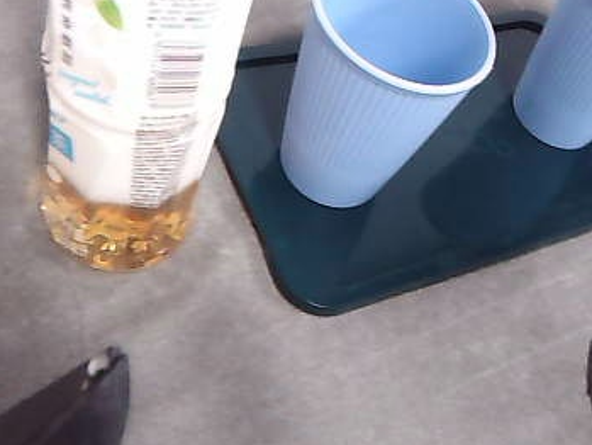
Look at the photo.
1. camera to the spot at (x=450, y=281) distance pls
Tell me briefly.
The depth is 38.6 cm.
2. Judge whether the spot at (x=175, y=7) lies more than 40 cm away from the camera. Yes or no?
No.
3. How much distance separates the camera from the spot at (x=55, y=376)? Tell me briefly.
Looks like 31.7 cm.
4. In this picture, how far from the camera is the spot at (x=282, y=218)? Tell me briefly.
Maybe 37.5 cm.
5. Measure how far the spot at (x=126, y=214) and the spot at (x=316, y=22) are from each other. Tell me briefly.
I'd say 10.6 cm.
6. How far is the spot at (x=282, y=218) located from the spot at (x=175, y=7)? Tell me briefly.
Around 17.1 cm.
